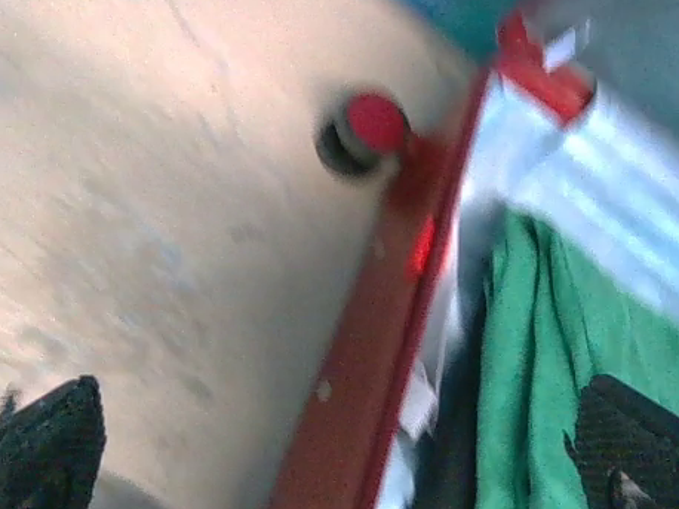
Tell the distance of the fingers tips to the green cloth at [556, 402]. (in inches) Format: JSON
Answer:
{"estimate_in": 10.0}
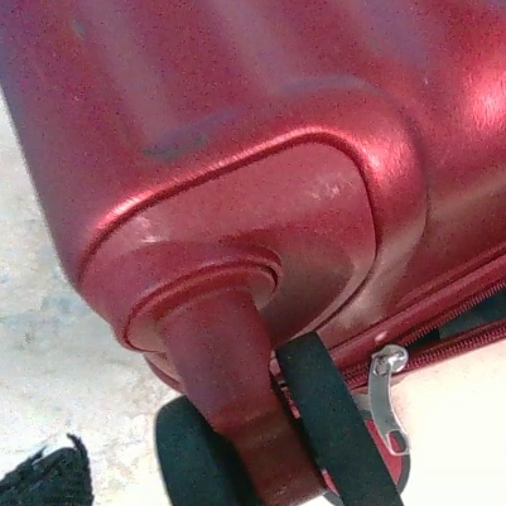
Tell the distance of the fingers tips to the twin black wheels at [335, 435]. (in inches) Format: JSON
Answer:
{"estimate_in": 1.0}
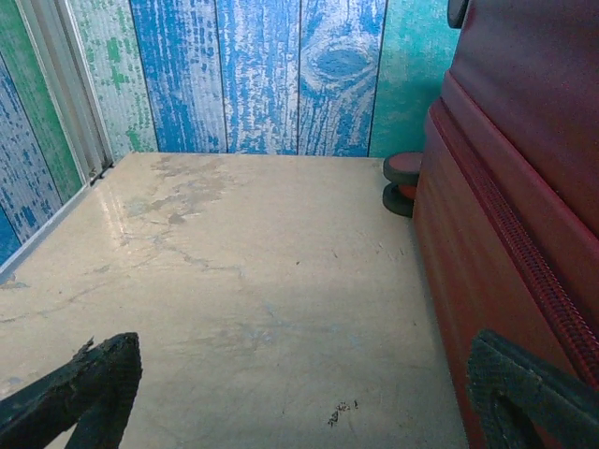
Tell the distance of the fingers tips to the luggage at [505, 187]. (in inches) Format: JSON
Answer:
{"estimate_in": 4.9}
